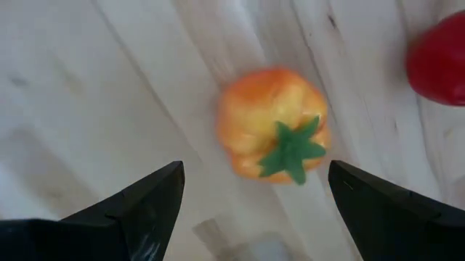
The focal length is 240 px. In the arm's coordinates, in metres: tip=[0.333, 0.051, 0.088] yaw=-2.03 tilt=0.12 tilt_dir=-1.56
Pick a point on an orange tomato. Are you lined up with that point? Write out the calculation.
Orange tomato: at (273, 130)
Going straight down, the gripper lands at: (246, 146)
Gap right in the image ~ 0.015 m
Gap up in the image ~ 0.011 m
Image right, in the arm's axes = (cos(yaw), sin(yaw)) = (cos(-2.03), sin(-2.03)) = (-0.443, -0.896)
Image up, in the arm's axes = (-sin(yaw), cos(yaw)) = (0.896, -0.443)
Move = gap right * image right + gap up * image up = 0.015 * (-0.443, -0.896) + 0.011 * (0.896, -0.443) = (0.003, -0.018) m
New position = tip + move = (0.333, 0.051) + (0.003, -0.018) = (0.336, 0.033) m
Distance to move = sqrt(0.003**2 + (-0.018)**2) = 0.018 m
Lined up (within 0.02 m)? 0.018 < 0.02, so yes
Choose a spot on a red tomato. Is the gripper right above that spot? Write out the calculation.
Red tomato: at (437, 53)
Going straight down, the gripper lands at: (246, 146)
Gap right in the image ~ 0.138 m
Gap up in the image ~ 0.055 m
Image right, in the arm's axes = (cos(yaw), sin(yaw)) = (cos(-2.03), sin(-2.03)) = (-0.443, -0.896)
Image up, in the arm's axes = (-sin(yaw), cos(yaw)) = (0.896, -0.443)
Move = gap right * image right + gap up * image up = 0.138 * (-0.443, -0.896) + 0.055 * (0.896, -0.443) = (-0.012, -0.148) m
New position = tip + move = (0.333, 0.051) + (-0.012, -0.148) = (0.321, -0.097) m
Distance to move = sqrt((-0.012)**2 + (-0.148)**2) = 0.148 m
Lined up (within 0.02 m)? 0.148 >= 0.02, so no
